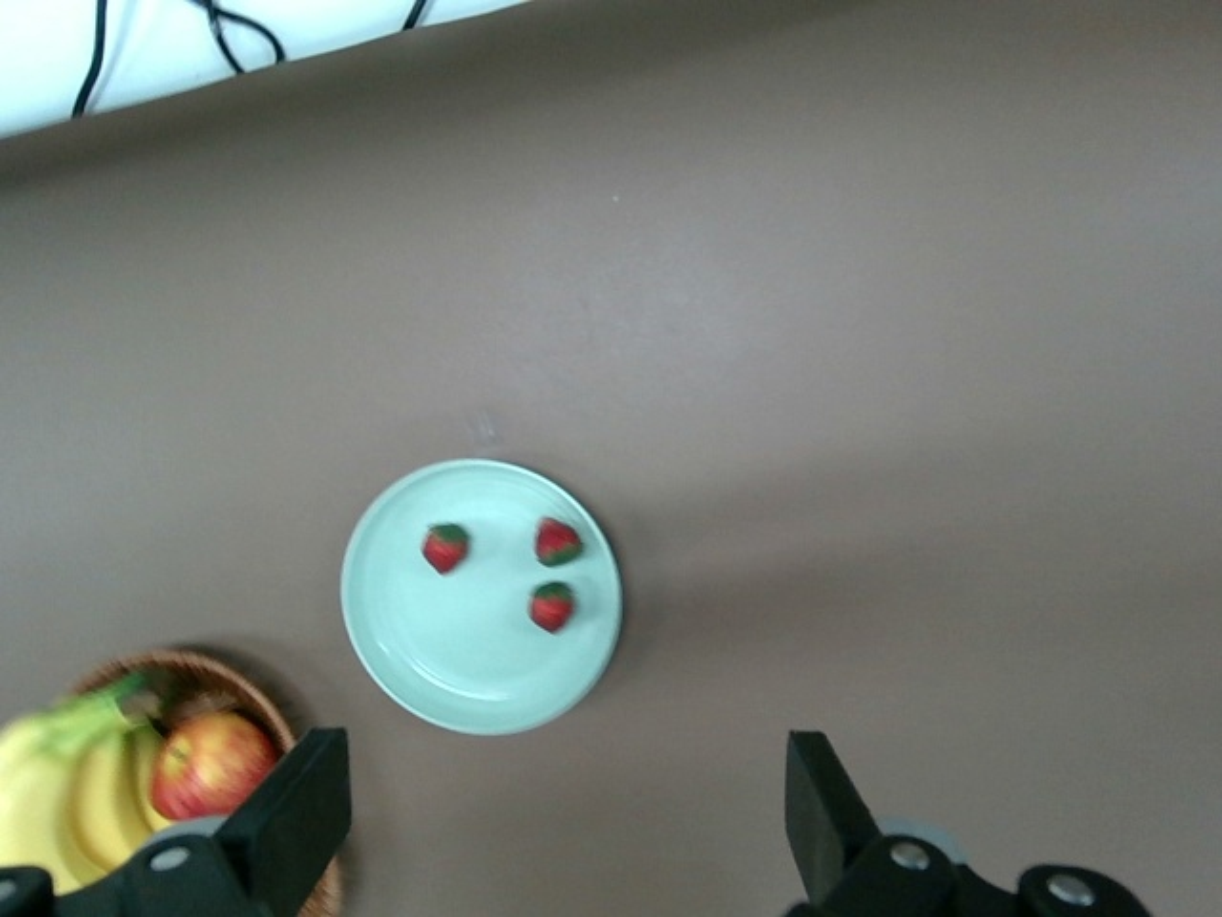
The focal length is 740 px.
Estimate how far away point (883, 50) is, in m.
0.496
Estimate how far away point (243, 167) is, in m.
0.533
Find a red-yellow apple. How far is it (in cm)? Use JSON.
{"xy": [214, 759], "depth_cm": 49.9}
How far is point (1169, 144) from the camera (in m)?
0.489
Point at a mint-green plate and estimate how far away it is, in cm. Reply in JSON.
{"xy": [451, 644], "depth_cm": 54.7}
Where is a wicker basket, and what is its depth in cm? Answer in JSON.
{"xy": [214, 682], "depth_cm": 54.5}
